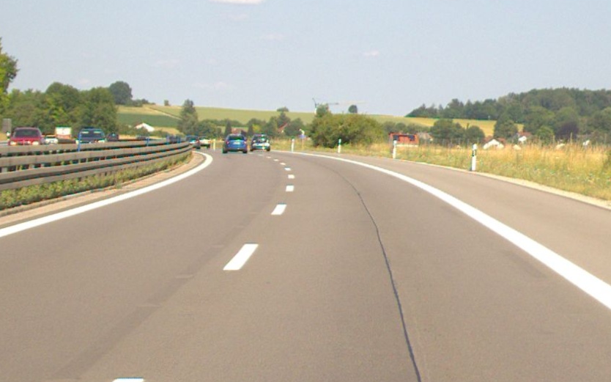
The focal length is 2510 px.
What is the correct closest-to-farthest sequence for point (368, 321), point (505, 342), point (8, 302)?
point (505, 342), point (368, 321), point (8, 302)

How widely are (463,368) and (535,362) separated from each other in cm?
59

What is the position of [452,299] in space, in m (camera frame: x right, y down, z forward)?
(1.30, 0.95, 22.14)

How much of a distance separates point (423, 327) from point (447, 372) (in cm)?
353

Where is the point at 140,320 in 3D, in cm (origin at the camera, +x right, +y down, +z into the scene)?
(-128, 100, 1958)

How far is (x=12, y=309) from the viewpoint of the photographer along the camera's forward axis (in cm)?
2023

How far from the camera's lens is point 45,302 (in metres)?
21.3

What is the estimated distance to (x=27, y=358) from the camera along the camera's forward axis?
16.3 m

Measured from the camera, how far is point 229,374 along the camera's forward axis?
15326mm

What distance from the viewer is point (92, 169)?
53963mm

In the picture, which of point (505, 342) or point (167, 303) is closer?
point (505, 342)

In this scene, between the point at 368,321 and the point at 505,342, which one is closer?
the point at 505,342

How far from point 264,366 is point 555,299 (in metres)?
6.80

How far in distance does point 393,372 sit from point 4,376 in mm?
2367

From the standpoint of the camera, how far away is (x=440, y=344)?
17.6 meters

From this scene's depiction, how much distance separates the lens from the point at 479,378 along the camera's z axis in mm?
15200

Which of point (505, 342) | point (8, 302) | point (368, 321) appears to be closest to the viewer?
point (505, 342)

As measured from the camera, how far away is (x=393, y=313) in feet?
67.0

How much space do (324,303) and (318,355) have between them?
15.4ft

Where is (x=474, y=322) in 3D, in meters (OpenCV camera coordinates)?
(1.31, 1.02, 19.52)

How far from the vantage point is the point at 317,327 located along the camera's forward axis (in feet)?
62.4

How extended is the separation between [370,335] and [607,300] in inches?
177
